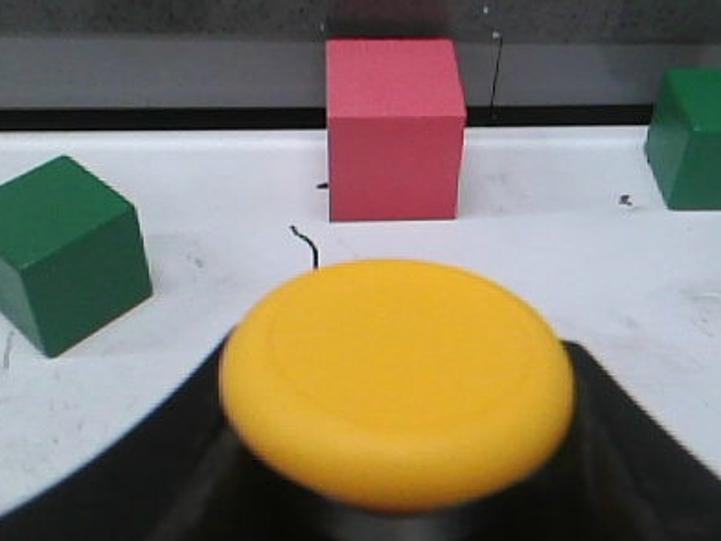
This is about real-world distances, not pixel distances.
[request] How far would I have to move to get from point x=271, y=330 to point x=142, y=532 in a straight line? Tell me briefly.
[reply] From point x=271, y=330 to point x=142, y=532 it is 3.4 centimeters.
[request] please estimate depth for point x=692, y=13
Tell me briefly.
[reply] The range from the camera to point x=692, y=13 is 42.0 centimeters.
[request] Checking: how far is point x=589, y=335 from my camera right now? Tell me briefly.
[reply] Looking through the camera, point x=589, y=335 is about 37.2 centimeters away.
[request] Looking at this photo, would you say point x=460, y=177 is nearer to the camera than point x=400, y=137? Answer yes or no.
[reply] No.
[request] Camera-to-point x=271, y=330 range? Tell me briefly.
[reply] Measured from the camera, point x=271, y=330 is 10.4 centimeters away.
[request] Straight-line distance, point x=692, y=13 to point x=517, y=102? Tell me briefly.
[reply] The distance from point x=692, y=13 to point x=517, y=102 is 9.6 centimeters.
